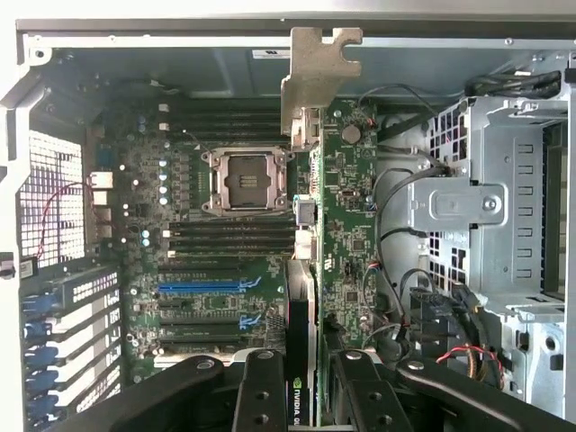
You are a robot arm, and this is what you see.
(1) Which of the spot at pixel (x=50, y=258) and the spot at pixel (x=303, y=366) is at the front, depth-wise? Tell me briefly.
Solution: Looks like the spot at pixel (x=303, y=366).
(2) How far away from the viewer does the gpu at (x=302, y=305) sit? Answer in a sentence.
Solution: Its depth is about 5.1 inches.
(3) Is the spot at pixel (x=246, y=174) out past 10 inches from the camera? Reply YES or NO.
Solution: YES
(4) I want to know how far the spot at pixel (x=490, y=344) is from the gpu at (x=302, y=305). Answer in a sentence.
Solution: They're about 10.8 inches apart.
(5) Camera distance of the spot at pixel (x=462, y=171)? Tell me briefly.
Solution: About 13.0 inches.
(6) Roughly how far is the spot at pixel (x=50, y=258) from the spot at pixel (x=462, y=171) in the actual scene? Tell me briefly.
Solution: 14.8 inches or so.
(7) I'm wondering how far the spot at pixel (x=93, y=258) is from the spot at pixel (x=303, y=366). Tell me briefly.
Solution: Just about 12.3 inches.
(8) Measure the spot at pixel (x=459, y=217) to the spot at pixel (x=246, y=174), straight line. Tell me briefly.
Solution: Somewhere around 8.6 inches.
